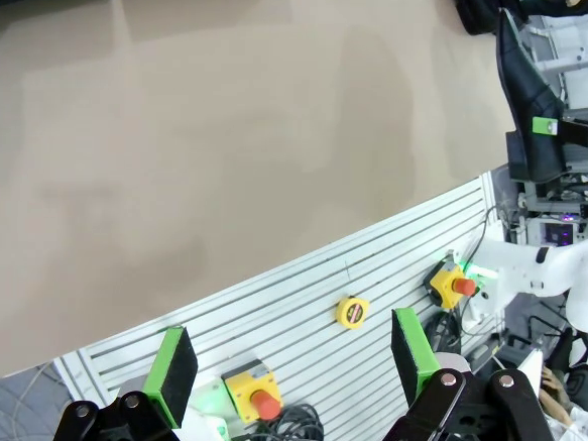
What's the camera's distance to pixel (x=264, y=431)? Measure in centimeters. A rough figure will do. Estimated at 59 cm.
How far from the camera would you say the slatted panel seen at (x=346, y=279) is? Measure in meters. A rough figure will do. The depth is 0.68 m.
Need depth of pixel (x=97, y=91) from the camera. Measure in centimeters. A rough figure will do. I'd estimate 34 cm.
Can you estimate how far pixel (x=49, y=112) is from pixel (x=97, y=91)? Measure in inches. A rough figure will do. I get 2 in.
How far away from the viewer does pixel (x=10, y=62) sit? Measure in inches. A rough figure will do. 11 in from the camera.
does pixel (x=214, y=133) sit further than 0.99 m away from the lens no
